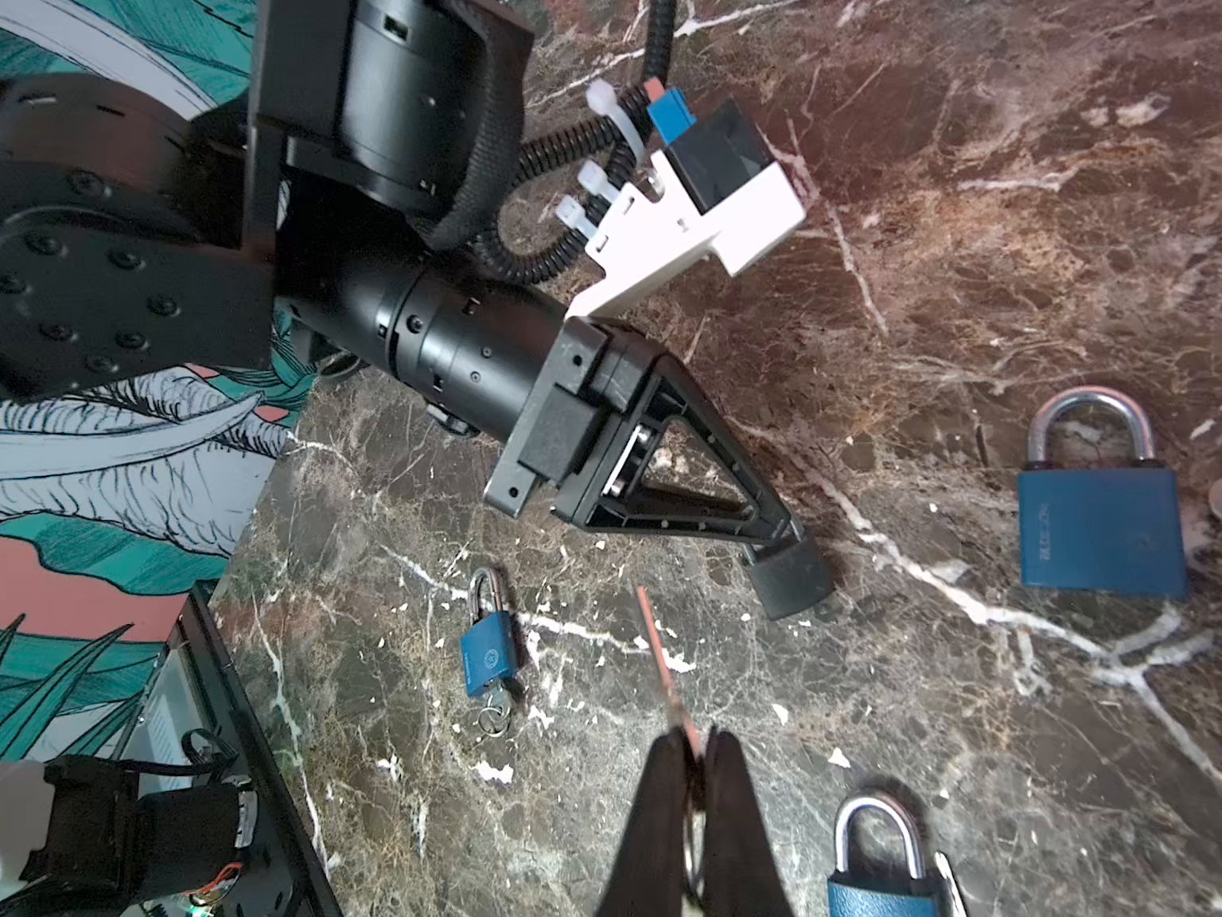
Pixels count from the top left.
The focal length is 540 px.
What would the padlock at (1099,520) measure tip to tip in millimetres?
68
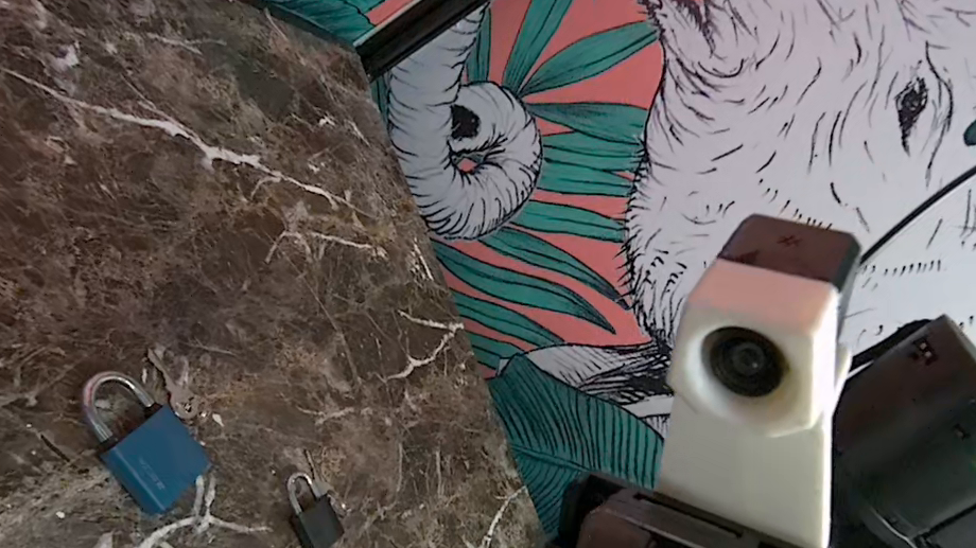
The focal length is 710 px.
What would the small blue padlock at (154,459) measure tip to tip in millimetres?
74
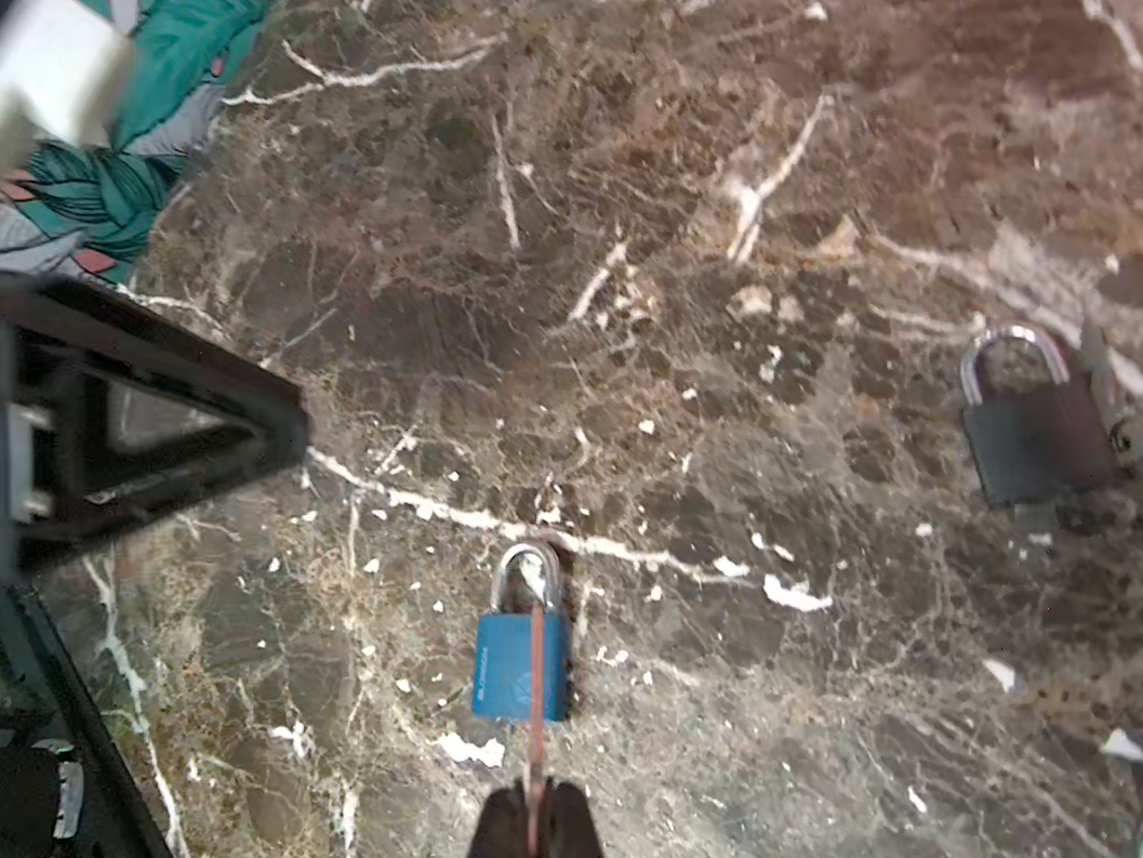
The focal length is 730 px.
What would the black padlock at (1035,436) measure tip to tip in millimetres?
52
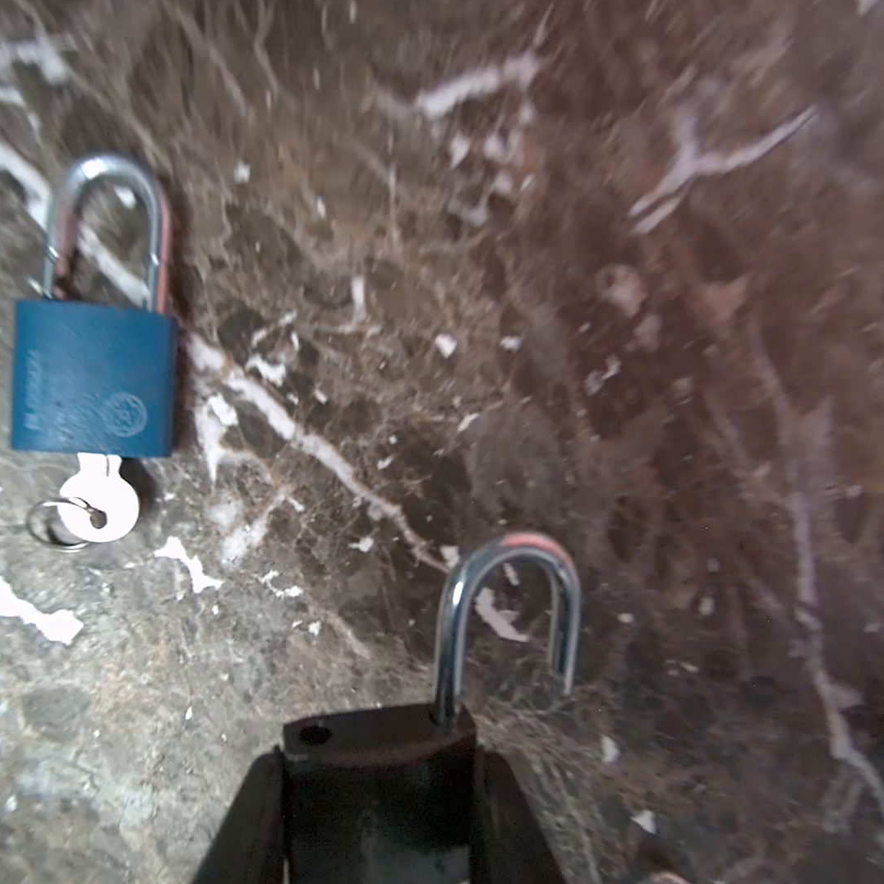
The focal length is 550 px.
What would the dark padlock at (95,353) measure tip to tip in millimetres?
72
